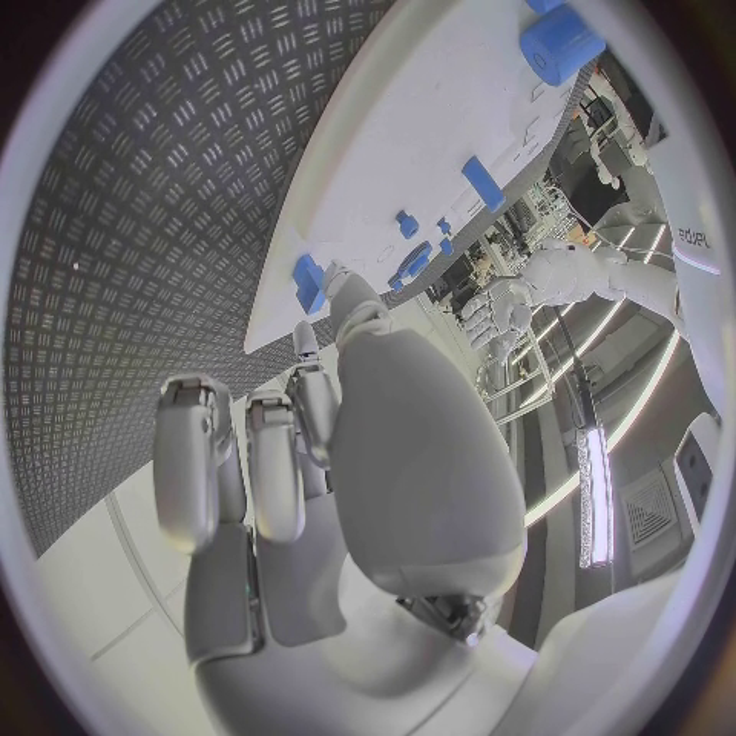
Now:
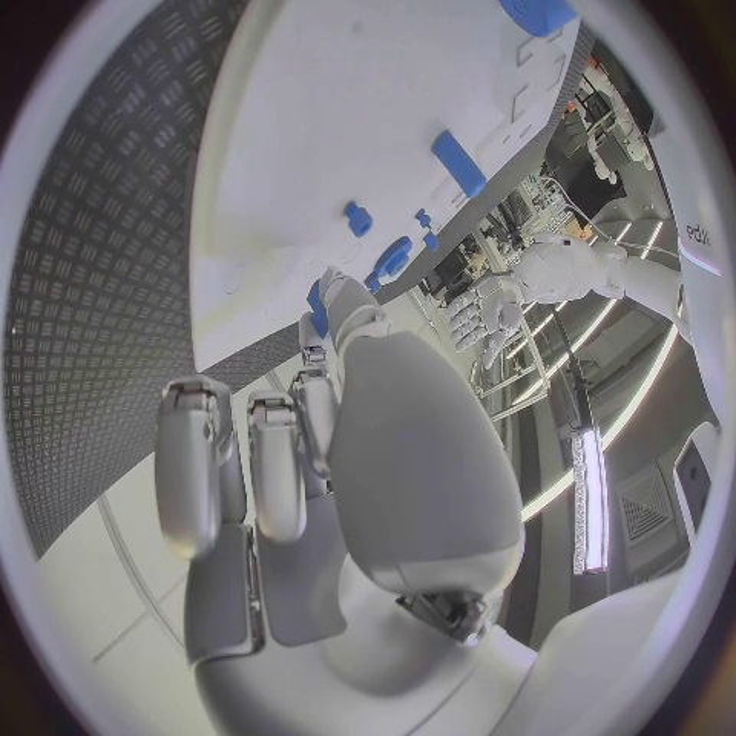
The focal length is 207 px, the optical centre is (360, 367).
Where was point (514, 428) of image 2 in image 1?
[519, 433]
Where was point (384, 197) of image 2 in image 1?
[420, 207]
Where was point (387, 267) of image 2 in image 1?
[409, 269]
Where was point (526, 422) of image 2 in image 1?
[531, 427]
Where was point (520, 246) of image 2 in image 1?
[526, 252]
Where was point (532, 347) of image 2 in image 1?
[537, 351]
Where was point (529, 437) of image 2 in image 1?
[534, 442]
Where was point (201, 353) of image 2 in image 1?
[252, 334]
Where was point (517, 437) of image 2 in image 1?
[522, 442]
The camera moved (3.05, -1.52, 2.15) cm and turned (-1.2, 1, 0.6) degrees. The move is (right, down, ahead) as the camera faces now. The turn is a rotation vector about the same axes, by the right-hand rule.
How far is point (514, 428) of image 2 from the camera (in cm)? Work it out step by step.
In image 1: (519, 433)
Lens distortion: too large to triangulate
Depth by eye ~ 225.3 cm
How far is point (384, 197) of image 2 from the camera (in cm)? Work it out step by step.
In image 1: (420, 207)
Lens distortion: too large to triangulate
Depth by eye ~ 12.8 cm
